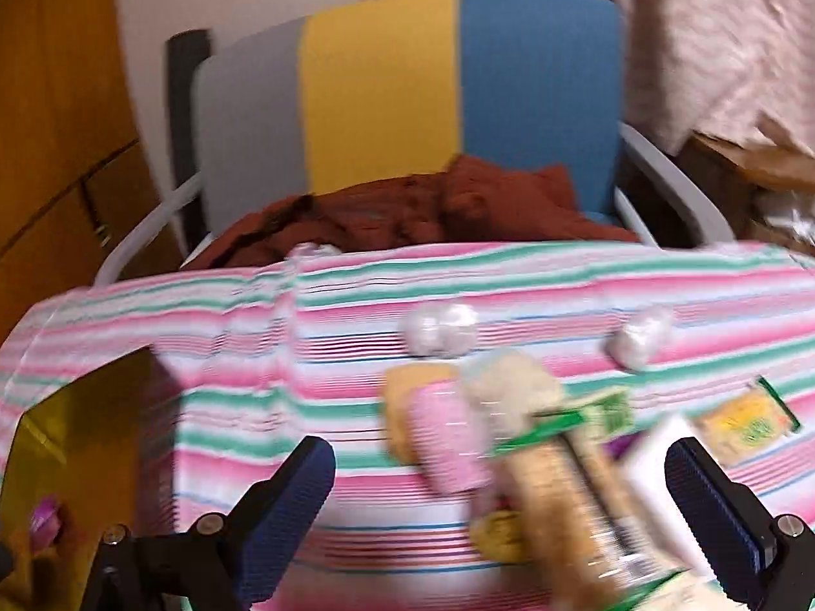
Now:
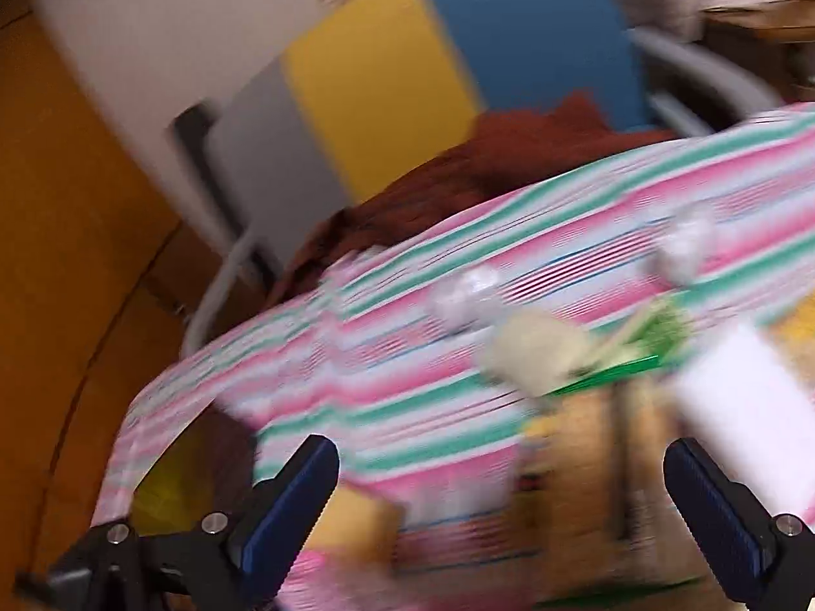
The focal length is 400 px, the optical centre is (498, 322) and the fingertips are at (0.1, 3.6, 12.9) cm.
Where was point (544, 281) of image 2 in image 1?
[512, 333]
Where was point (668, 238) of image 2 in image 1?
[630, 327]
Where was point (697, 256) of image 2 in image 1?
[650, 349]
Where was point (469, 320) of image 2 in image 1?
[439, 348]
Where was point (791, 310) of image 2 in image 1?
[718, 408]
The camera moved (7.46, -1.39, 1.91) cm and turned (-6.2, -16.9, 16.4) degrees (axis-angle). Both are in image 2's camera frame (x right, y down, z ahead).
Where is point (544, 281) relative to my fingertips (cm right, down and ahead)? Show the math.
Match in image 1: (512, 333)
Lens distortion: small
Corrected for the turn = (512, 333) rotated by (6.2, 16.9, -16.4) degrees = (630, 267)
Parallax in x = 630 - 544 = 86 px
Pixels from centre = 630 - 498 = 132 px
Depth = (focal length * move right - pixels from centre * move ahead) / parallax = (400 * 7.46 - 132 * 1.91) / 86 = (2984 - 252.12) / 86 = 2731.88 / 86 = 31.8 cm
Right of the camera = (x - centre x) * depth / focal length = (544 - 498) * 31.8 / 400 = 3.7 cm
Down from the camera = (y - centre y) * depth / focal length = (281 - 322) * 31.8 / 400 = -3.3 cm
From the fingertips = (right, down, depth) - fingertips = (3.7, -3.3, 31.8) - (0.1, 3.6, 12.9) = (3.6, -6.9, 18.9) cm
Between the fingers? no
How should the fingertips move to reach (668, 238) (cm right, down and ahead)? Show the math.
Match in image 1: (630, 327)
Lens distortion: small
Corrected for the turn = (630, 327) rotated by (6.2, 16.9, -16.4) degrees = (769, 218)
Parallax in x = 769 - 668 = 101 px
Pixels from centre = 769 - 498 = 271 px
Depth = (focal length * move right - pixels from centre * move ahead) / parallax = (400 * 7.46 - 271 * 1.91) / 101 = (2984 - 517.61) / 101 = 2466.39 / 101 = 24.4 cm
Right of the camera ~ 11.3 cm
Down from the camera ~ -5.6 cm
From the fingertips = (right, down, depth) - fingertips = (11.3, -5.6, 24.4) - (0.1, 3.6, 12.9) = (11.2, -9.2, 11.5) cm
Between the fingers? no
